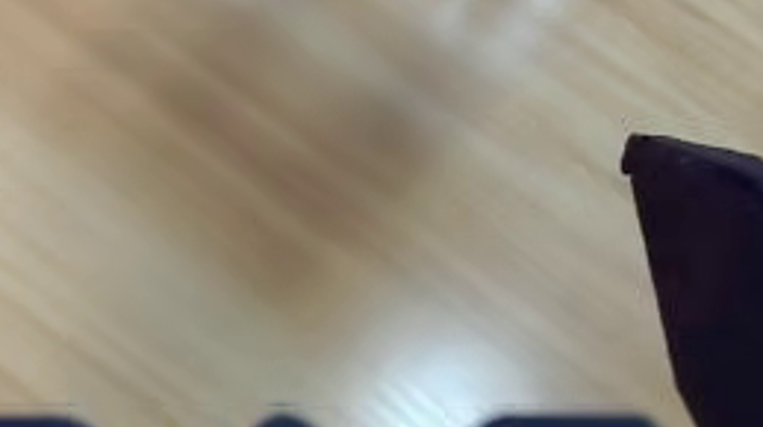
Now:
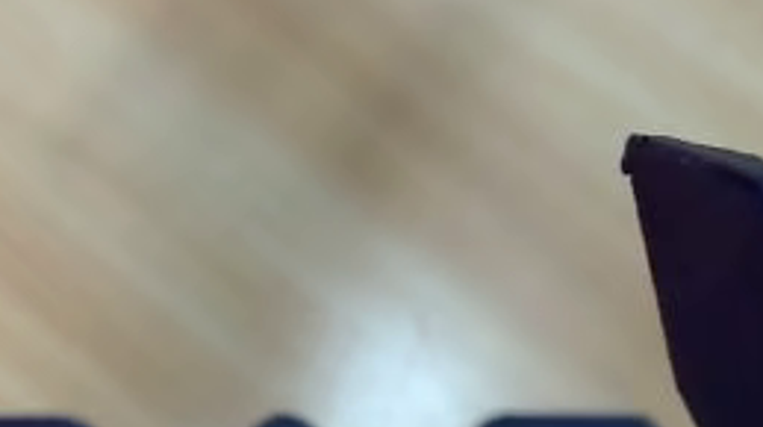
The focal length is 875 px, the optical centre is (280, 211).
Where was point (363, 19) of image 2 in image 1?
[479, 264]
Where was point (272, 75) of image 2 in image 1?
[376, 329]
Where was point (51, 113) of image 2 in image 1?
[128, 375]
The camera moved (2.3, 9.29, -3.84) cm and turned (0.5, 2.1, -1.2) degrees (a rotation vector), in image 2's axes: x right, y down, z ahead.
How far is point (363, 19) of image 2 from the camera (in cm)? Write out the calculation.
In image 1: (479, 264)
Lens distortion: small
Corrected for the turn = (479, 264) rotated by (-0.5, -2.1, 1.2) degrees = (444, 275)
Shift in y = 275 - 19 = 256 px
Pixels from centre = 275 - 211 = 64 px
Depth = (focal length * move down - pixels from centre * move ahead) / shift = (875 * 9.29 - 64 * (-3.84)) / 256 = (8128.75 - (-245.76)) / 256 = 8374.51 / 256 = 32.7 cm
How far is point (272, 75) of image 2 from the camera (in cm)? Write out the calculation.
In image 1: (376, 329)
Lens distortion: small
Corrected for the turn = (376, 329) rotated by (-0.5, -2.1, 1.2) degrees = (341, 338)
Shift in y = 338 - 75 = 263 px
Pixels from centre = 338 - 211 = 127 px
Depth = (focal length * move down - pixels from centre * move ahead) / shift = (875 * 9.29 - 127 * (-3.84)) / 263 = (8128.75 - (-487.68)) / 263 = 8616.43 / 263 = 32.8 cm
